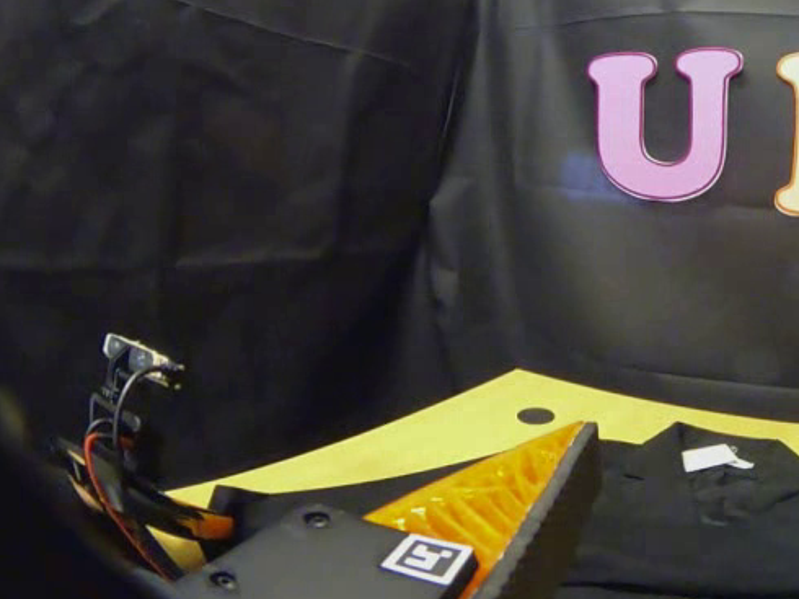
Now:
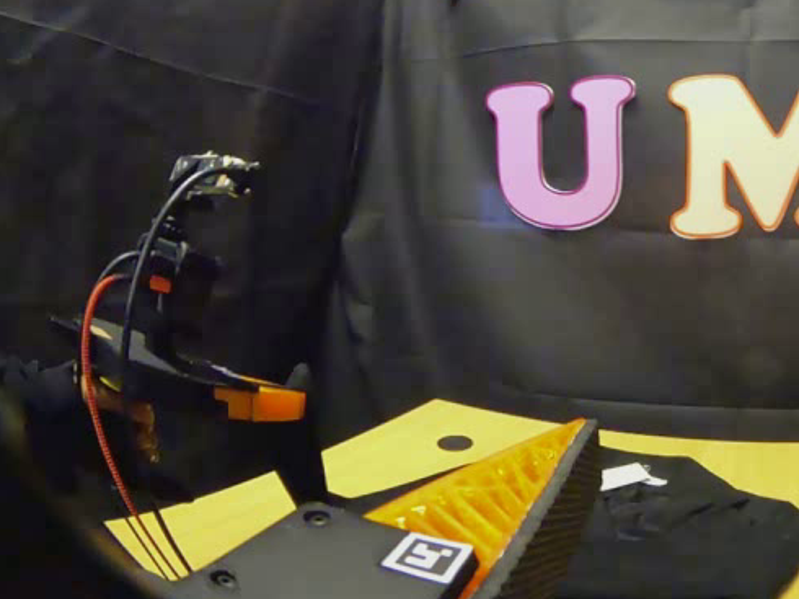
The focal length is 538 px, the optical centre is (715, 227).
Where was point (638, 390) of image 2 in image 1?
[729, 369]
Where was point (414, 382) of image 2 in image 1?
[496, 352]
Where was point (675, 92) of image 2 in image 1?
[784, 67]
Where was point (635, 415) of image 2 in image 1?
[725, 394]
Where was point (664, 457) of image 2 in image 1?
[753, 439]
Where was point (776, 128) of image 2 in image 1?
out of view
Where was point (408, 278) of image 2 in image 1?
[498, 245]
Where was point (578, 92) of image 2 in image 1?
[683, 63]
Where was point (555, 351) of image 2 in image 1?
[645, 325]
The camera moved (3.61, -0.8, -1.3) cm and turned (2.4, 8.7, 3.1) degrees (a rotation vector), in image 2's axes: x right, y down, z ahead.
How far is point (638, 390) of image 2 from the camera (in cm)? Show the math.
Match in image 1: (729, 369)
Lens distortion: too large to triangulate
Depth ≈ 92.2 cm
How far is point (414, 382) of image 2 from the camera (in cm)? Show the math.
Match in image 1: (496, 352)
Lens distortion: too large to triangulate
Depth ≈ 92.8 cm
